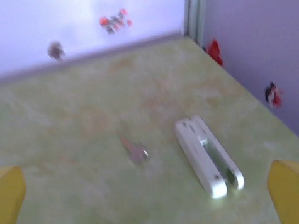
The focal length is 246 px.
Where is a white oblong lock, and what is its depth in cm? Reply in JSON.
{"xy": [208, 158], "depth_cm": 28.2}
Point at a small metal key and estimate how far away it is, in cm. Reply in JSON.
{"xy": [136, 151], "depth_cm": 33.1}
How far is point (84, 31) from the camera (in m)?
0.512
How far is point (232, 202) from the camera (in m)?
0.270
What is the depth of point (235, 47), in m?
0.482
